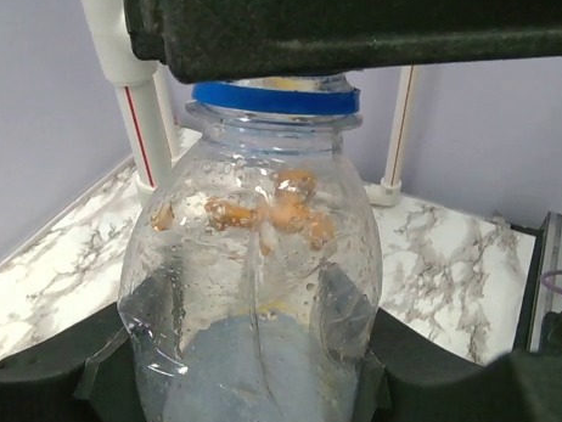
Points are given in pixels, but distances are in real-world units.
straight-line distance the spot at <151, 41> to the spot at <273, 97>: 32 millimeters
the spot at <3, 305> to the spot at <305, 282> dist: 721 millimeters
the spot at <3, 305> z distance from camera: 667 millimeters
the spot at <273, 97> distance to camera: 77 millimeters
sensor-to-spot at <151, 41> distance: 92 millimeters
